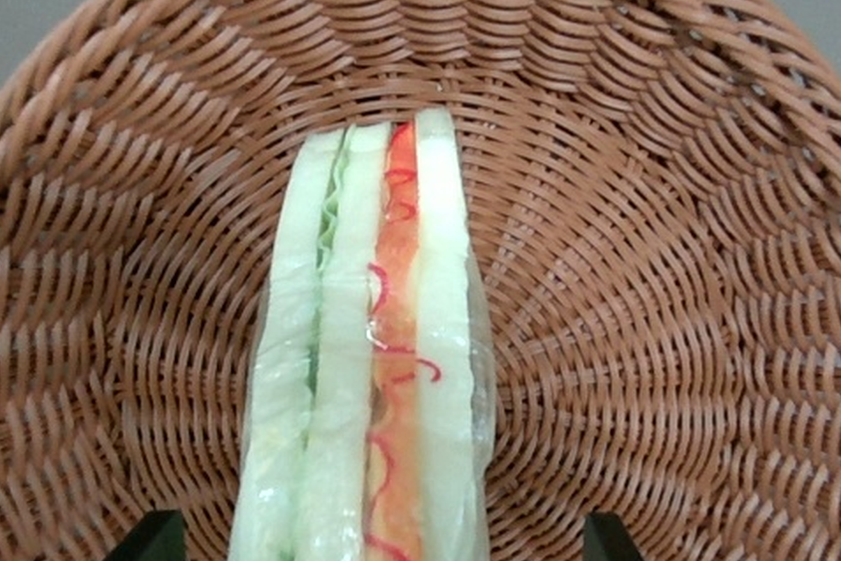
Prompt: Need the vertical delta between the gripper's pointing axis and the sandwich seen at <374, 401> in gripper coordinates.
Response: 1.4 inches up

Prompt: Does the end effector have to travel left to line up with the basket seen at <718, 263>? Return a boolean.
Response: false

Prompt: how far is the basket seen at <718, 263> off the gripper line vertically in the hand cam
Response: 2.1 inches up

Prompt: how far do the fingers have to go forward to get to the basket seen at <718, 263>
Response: 3.1 inches

